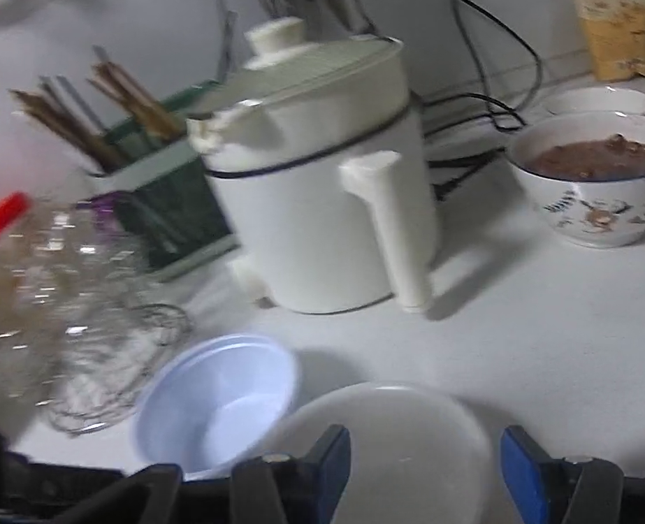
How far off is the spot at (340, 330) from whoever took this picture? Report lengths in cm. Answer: I'd estimate 38.3 centimetres.
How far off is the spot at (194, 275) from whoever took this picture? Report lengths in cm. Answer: I'd estimate 54.3 centimetres.
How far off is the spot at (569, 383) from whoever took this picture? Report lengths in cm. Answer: I'd estimate 26.9 centimetres.
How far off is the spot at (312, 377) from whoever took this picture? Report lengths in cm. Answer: I'd estimate 35.1 centimetres.
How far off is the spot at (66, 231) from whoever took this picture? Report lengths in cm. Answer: I'd estimate 44.5 centimetres.
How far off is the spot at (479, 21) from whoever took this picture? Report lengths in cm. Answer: I'd estimate 65.0 centimetres.
